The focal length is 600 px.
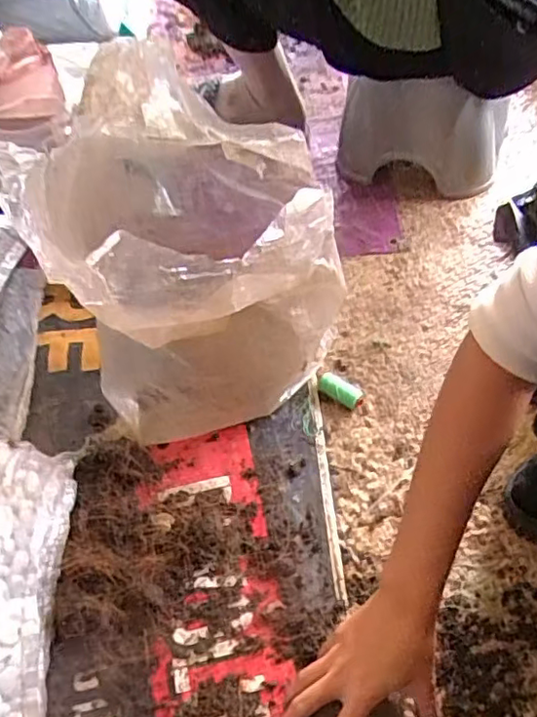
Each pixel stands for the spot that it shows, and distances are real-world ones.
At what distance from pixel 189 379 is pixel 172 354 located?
3.4 cm

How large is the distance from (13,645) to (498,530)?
0.460 meters

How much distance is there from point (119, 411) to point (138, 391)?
41 millimetres

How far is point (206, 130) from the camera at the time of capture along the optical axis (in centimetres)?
53.4

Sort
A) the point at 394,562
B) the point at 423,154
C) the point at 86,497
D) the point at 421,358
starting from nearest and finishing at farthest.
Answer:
the point at 394,562
the point at 86,497
the point at 421,358
the point at 423,154

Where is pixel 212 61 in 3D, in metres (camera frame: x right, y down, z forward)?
(-0.088, -0.509, 1.154)

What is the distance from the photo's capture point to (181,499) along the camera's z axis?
2.100ft

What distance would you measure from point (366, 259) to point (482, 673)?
1.753ft

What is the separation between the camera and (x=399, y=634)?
41.5 centimetres

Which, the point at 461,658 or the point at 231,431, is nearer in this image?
the point at 461,658

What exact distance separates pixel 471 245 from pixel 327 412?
33.2 cm

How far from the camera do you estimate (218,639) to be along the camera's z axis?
53.8cm

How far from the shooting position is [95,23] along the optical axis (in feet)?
3.727

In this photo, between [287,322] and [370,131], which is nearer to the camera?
[287,322]

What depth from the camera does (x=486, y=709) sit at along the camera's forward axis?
1.532ft

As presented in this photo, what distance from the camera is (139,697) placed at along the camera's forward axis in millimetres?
514

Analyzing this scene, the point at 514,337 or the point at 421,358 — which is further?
the point at 421,358

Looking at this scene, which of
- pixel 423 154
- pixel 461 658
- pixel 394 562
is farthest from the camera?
pixel 423 154

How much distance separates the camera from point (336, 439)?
66.2cm

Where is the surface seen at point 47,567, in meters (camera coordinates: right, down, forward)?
(-0.211, 0.204, 0.579)

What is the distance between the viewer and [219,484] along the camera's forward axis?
2.126 ft

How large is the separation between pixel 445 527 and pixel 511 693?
0.201m

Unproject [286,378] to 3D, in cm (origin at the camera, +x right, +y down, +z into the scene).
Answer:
(2.0, 2.4, 61.3)
